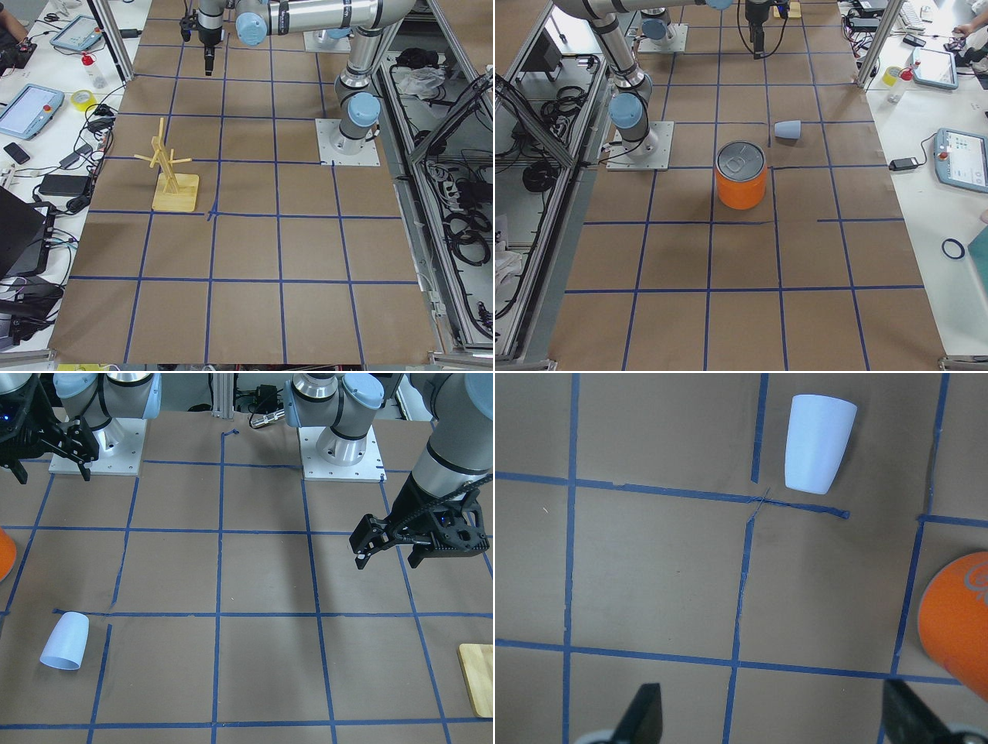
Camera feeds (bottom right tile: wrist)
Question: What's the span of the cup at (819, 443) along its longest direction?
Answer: 11cm end to end.

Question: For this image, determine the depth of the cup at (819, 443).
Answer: Its depth is about 42cm.

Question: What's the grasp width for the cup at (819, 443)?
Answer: 7cm, roughly.

